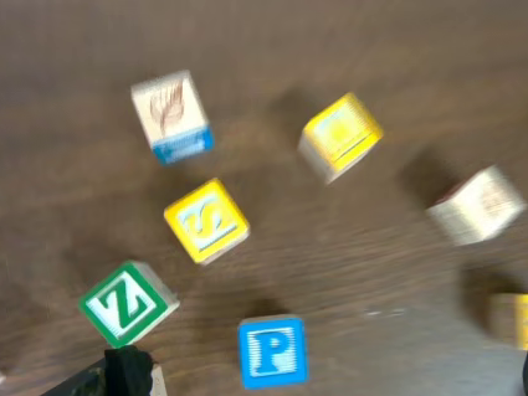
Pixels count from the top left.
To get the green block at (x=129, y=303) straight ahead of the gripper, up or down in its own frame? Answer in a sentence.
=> For pointing at the green block at (x=129, y=303), the required vertical shift in the gripper frame is down.
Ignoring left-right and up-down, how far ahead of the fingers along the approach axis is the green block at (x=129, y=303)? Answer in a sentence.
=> Ignoring sideways offset, the green block at (x=129, y=303) is ahead of the fingertips along the tool axis by 8.9 cm.
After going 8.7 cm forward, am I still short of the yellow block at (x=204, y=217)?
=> yes
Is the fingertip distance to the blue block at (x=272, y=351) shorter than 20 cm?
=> yes
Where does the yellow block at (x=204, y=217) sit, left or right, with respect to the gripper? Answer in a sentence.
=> The yellow block at (x=204, y=217) lies to the gripper's left.
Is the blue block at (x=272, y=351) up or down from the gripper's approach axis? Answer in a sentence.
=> To aim directly at the blue block at (x=272, y=351), the end effector must shift, in its own frame, down.
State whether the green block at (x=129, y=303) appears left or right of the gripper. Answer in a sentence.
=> To bring the tool in line with the green block at (x=129, y=303), nudge it left.
